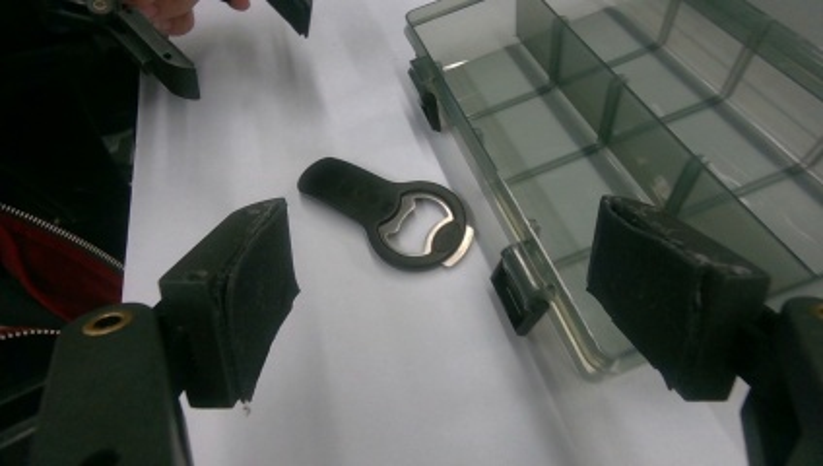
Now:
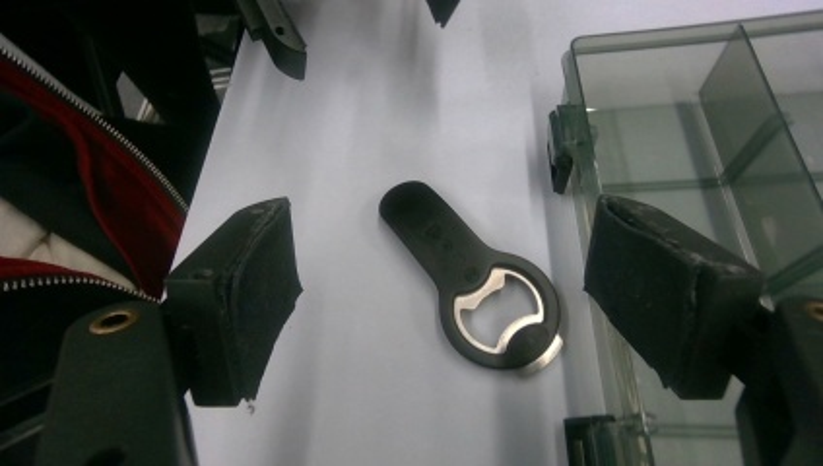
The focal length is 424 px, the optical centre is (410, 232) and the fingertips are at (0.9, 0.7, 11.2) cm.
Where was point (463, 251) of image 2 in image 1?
[375, 192]
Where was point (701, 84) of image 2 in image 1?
[515, 27]
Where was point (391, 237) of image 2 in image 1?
[314, 205]
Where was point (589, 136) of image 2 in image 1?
[437, 69]
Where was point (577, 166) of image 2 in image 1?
[441, 101]
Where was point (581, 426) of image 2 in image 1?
[500, 270]
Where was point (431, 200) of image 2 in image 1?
[340, 166]
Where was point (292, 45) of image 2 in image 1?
[180, 64]
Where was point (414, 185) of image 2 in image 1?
[323, 161]
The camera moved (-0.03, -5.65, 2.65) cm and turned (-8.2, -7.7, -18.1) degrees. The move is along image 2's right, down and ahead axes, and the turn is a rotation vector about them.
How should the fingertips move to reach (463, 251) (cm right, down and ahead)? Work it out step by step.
In image 1: (375, 192)
Lens distortion: small
Without the rotation = (375, 192) rotated by (8.2, 7.7, 18.1) degrees = (455, 130)
Shift in y = 130 - 251 = -121 px
Pixels from centre = 130 - 232 = -102 px
Depth = (focal length · move down - pixels from centre · move ahead) / shift = (424 · (-5.65) - (-102) · 2.65) / (-121) = (-2395.6 - (-270.3)) / (-121) = -2125.3 / (-121) = 17.6 cm
Right of the camera = (x - centre x) · depth / focal length = (463 - 410) · 17.6 / 424 = 2.2 cm
Down from the camera = (y - centre y) · depth / focal length = (251 - 232) · 17.6 / 424 = 0.8 cm
From the fingertips = (right, down, depth) - fingertips = (2.2, 0.8, 17.6) - (0.9, 0.7, 11.2) = (1.3, 0.1, 6.4) cm
Is that point where the fingertips would close? no
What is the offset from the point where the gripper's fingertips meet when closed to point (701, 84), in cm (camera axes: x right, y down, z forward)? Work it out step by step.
In image 1: (515, 27)
Lens distortion: small
Without the rotation = (515, 27) rotated by (8.2, 7.7, 18.1) degrees = (667, -7)
Shift in y = -7 - 84 = -91 px
Pixels from centre = -7 - 232 = -239 px
Depth = (focal length · move down - pixels from centre · move ahead) / shift = (424 · (-5.65) - (-239) · 2.65) / (-91) = (-2395.6 - (-633.35)) / (-91) = -1762.25 / (-91) = 19.4 cm
Right of the camera ≈ 13.5 cm
Down from the camera ≈ -6.9 cm
From the fingertips = (right, down, depth) - fingertips = (13.5, -6.9, 19.4) - (0.9, 0.7, 11.2) = (12.6, -7.6, 8.2) cm
Is that point where the fingertips would close? no
